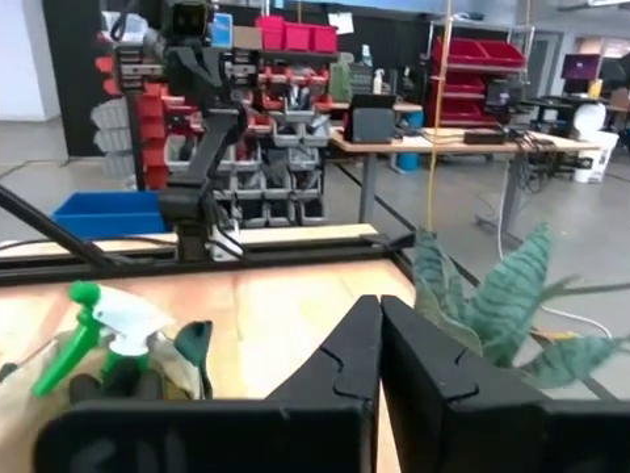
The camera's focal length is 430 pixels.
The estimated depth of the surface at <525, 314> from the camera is 28cm.
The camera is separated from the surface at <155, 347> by 33cm.
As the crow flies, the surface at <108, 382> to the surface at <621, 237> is 387cm.
